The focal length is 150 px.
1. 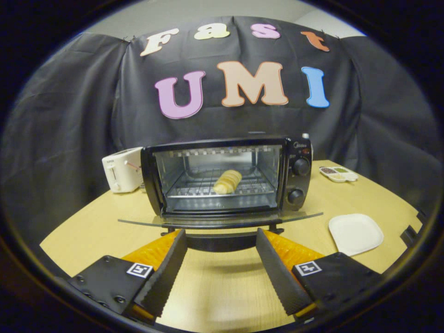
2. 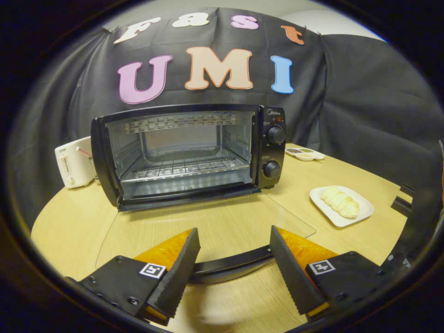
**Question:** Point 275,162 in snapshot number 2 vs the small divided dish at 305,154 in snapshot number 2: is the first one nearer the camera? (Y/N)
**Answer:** Y

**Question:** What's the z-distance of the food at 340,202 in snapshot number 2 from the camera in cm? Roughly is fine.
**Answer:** 22 cm

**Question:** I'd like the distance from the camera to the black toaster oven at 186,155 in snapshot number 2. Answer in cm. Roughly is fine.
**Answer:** 41 cm

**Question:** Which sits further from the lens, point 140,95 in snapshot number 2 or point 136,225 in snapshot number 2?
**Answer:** Point 140,95 in snapshot number 2

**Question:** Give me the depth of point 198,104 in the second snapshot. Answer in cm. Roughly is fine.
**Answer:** 21 cm

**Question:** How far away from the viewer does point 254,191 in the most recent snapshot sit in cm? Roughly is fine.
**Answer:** 30 cm

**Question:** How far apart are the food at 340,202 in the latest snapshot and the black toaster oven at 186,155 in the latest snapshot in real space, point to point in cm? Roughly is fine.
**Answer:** 40 cm

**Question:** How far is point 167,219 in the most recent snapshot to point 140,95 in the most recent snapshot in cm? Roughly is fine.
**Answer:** 67 cm

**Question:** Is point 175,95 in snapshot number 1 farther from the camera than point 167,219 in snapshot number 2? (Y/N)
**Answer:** Y

